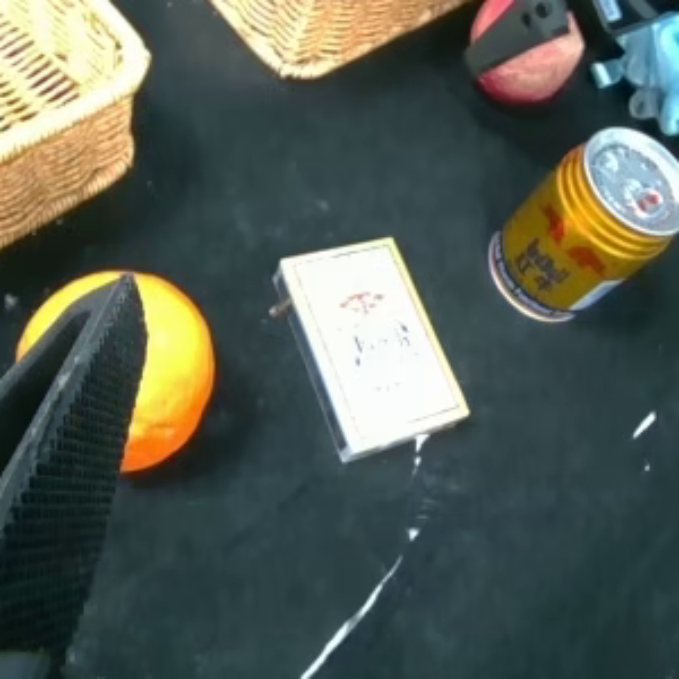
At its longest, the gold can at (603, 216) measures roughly 0.107 m.
